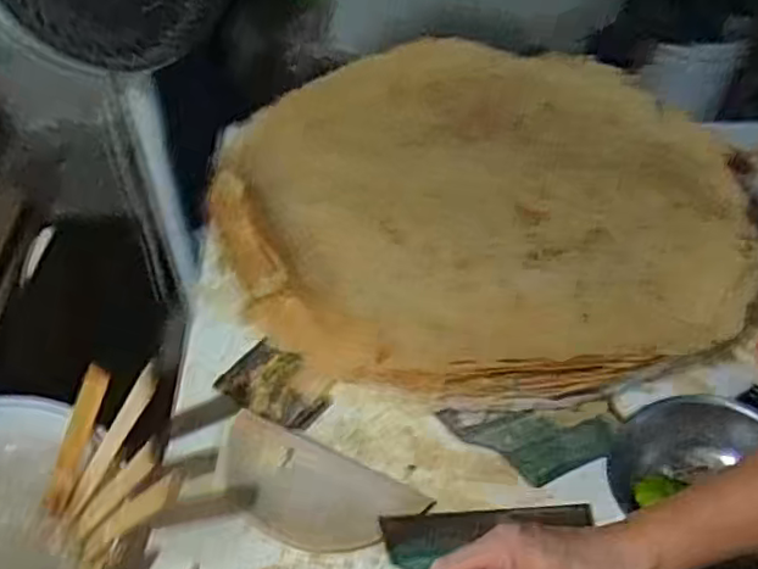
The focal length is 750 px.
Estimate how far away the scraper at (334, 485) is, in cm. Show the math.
Opposite edges: (237, 414), (427, 510)
Real span ≈ 20.0 cm
Span in the image = √((427 - 237)² + (510 - 414)²) = 213 px
Distance from the camera = focal length × real span / span in the image = 750 × 20.0 / 213 = 70.4 cm
